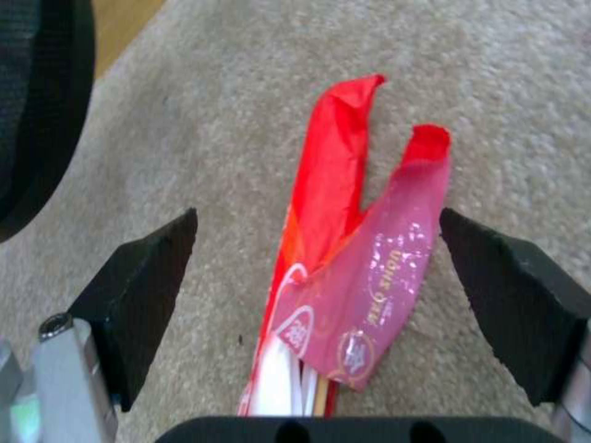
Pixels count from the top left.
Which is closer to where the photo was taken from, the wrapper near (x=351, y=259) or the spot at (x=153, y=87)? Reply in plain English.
Between the wrapper near (x=351, y=259) and the spot at (x=153, y=87), the one more in the foreground is the wrapper near (x=351, y=259).
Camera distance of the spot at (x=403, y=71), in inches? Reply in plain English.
In this image, the depth of the spot at (x=403, y=71) is roughly 7.8 in.
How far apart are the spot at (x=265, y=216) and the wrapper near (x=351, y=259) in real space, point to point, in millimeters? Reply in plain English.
The distance from the spot at (x=265, y=216) to the wrapper near (x=351, y=259) is 81 mm.
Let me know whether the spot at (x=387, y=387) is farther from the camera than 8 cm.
yes
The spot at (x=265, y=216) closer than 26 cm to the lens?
yes
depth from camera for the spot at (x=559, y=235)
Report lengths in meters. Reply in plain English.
The spot at (x=559, y=235) lies at roughly 0.132 m from the camera.
